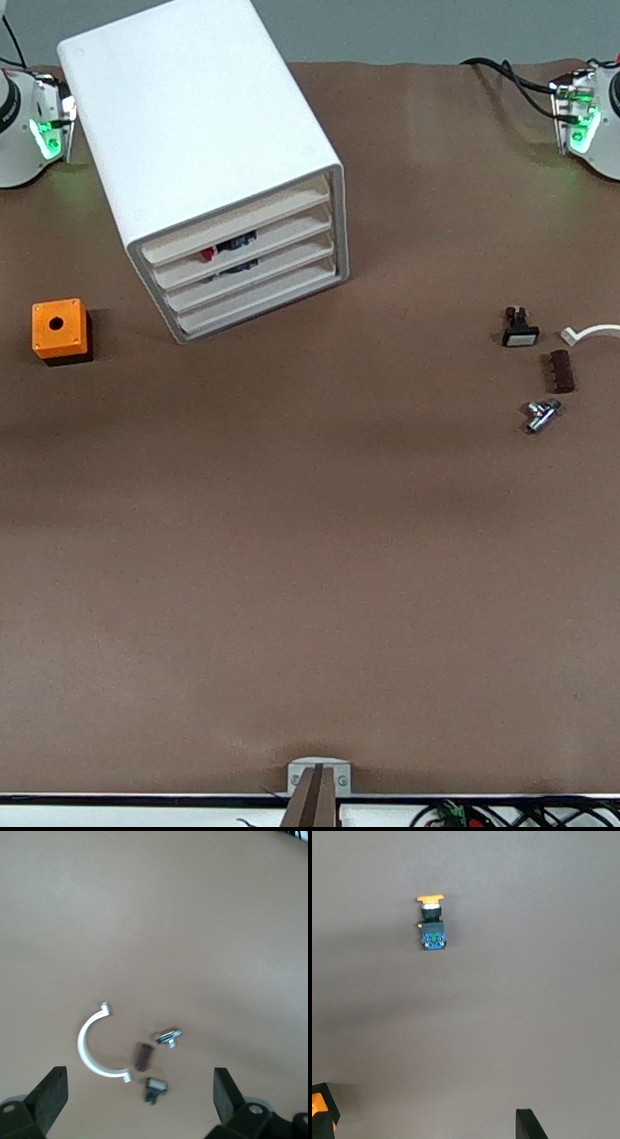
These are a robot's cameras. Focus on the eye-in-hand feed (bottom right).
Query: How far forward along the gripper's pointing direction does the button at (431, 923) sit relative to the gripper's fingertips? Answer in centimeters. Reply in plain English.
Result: Along where the gripper points, the separation between its tips and the button at (431, 923) is 30.7 centimeters.
